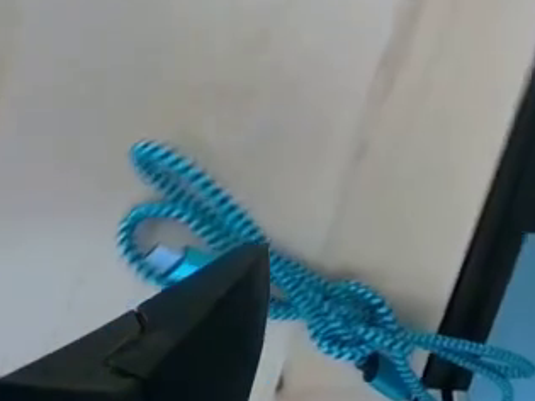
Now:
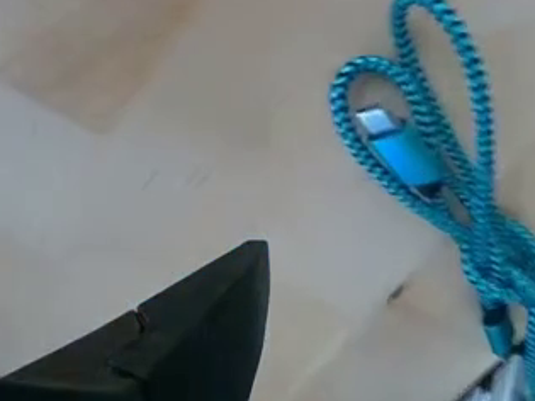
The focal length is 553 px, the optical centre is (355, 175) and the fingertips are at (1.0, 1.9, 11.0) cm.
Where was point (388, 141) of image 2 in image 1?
[180, 271]
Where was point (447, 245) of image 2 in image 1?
[303, 324]
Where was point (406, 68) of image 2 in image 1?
[177, 202]
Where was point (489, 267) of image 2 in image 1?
[334, 333]
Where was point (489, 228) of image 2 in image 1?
[315, 301]
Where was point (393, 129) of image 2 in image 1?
[180, 259]
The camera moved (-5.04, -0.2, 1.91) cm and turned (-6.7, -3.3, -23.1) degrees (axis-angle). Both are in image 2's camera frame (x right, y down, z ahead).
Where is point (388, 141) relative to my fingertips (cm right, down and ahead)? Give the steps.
Match in image 1: (180, 271)
Lens distortion: small
Without the rotation = (180, 271) rotated by (6.7, 3.3, 23.1) degrees = (204, 138)
Shift in x = 204 - 388 = -184 px
Pixels from centre = 204 - 355 = -151 px
Depth = (focal length * move right - pixels from centre * move ahead) / shift = (553 * (-5.04) - (-151) * 1.91) / (-184) = (-2787.12 - (-288.41)) / (-184) = -2498.71 / (-184) = 13.6 cm
Right of the camera = (x - centre x) * depth / focal length = (388 - 355) * 13.6 / 553 = 0.8 cm
Down from the camera = (y - centre y) * depth / focal length = (141 - 175) * 13.6 / 553 = -0.8 cm
Offset = (right, down, depth) - fingertips = (0.8, -0.8, 13.6) - (1.0, 1.9, 11.0) = (-0.2, -2.7, 2.6) cm
Between the fingers? no
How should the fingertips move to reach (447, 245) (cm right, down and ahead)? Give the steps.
Match in image 1: (303, 324)
Lens distortion: small
Without the rotation = (303, 324) rotated by (6.7, 3.3, 23.1) degrees = (295, 232)
Shift in x = 295 - 447 = -152 px
Pixels from centre = 295 - 355 = -60 px
Depth = (focal length * move right - pixels from centre * move ahead) / shift = (553 * (-5.04) - (-60) * 1.91) / (-152) = (-2787.12 - (-114.6)) / (-152) = -2672.52 / (-152) = 17.6 cm
Right of the camera = (x - centre x) * depth / focal length = (447 - 355) * 17.6 / 553 = 2.9 cm
Down from the camera = (y - centre y) * depth / focal length = (245 - 175) * 17.6 / 553 = 2.2 cm
Offset = (right, down, depth) - fingertips = (2.9, 2.2, 17.6) - (1.0, 1.9, 11.0) = (1.9, 0.3, 6.6) cm
Between the fingers? no
